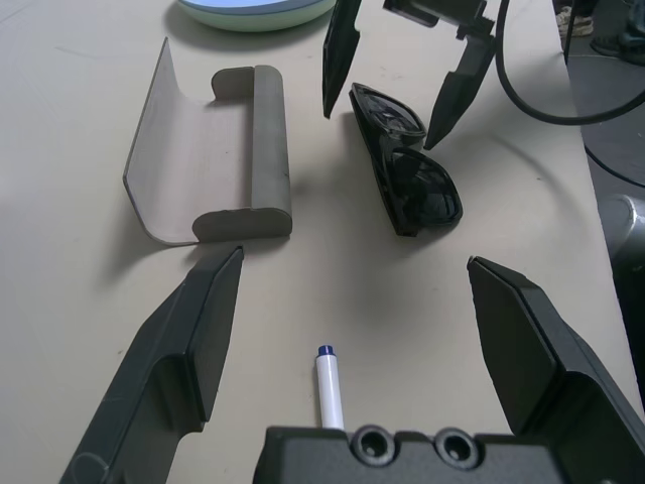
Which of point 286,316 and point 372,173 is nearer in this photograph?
point 286,316

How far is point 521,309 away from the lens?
92 mm

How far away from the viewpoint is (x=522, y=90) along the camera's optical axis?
1.113 ft

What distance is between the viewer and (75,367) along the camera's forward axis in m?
0.197

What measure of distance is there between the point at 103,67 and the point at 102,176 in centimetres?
16.0

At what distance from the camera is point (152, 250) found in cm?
24.1

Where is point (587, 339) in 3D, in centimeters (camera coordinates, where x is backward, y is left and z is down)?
(-20.0, -13.5, 4.8)

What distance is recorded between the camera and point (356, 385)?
189 millimetres

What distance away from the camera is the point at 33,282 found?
0.748ft

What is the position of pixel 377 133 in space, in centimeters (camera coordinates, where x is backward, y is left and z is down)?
(-27.9, -3.9, -7.8)

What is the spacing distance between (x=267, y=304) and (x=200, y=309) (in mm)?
130

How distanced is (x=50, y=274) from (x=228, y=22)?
0.291m

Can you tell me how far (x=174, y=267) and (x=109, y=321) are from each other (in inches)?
1.75

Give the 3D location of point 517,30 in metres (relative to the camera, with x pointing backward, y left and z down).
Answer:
(-0.404, -0.200, -0.219)

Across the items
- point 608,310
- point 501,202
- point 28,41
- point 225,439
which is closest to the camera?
point 225,439

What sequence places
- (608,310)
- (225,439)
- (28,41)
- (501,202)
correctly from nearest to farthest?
1. (225,439)
2. (608,310)
3. (501,202)
4. (28,41)

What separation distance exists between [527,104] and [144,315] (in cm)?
32.3

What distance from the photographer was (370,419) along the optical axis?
180mm

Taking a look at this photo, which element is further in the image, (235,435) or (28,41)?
(28,41)

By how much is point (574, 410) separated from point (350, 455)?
51 millimetres

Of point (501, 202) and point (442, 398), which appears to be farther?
point (501, 202)

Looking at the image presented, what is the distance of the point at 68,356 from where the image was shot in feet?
0.659

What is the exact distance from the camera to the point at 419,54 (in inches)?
14.87
